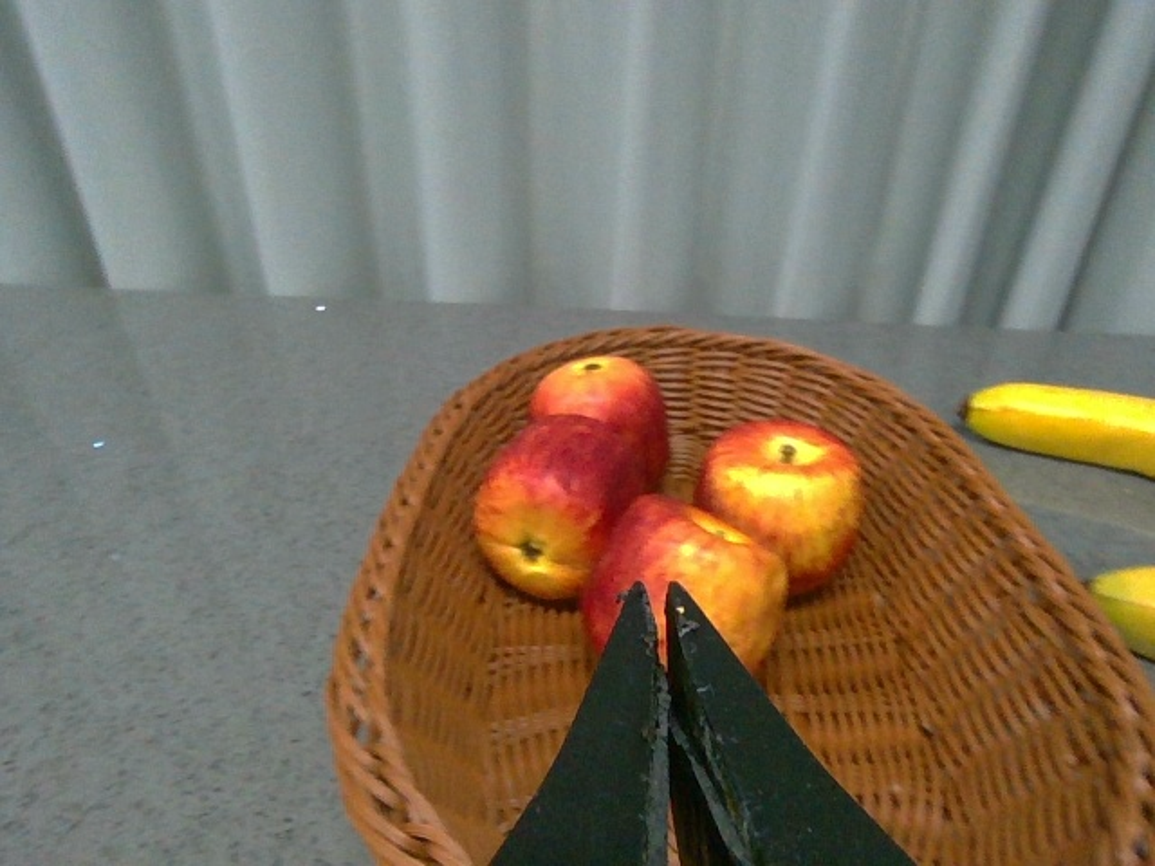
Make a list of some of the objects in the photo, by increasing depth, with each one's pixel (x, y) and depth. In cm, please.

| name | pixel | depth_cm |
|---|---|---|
| red apple | [661, 540] | 23.2 |
| brown wicker basket | [957, 677] | 25.3 |
| red apple | [547, 506] | 27.0 |
| red apple | [794, 488] | 27.5 |
| yellow banana | [1127, 596] | 29.0 |
| red apple | [619, 392] | 32.9 |
| yellow banana | [1101, 428] | 40.8 |

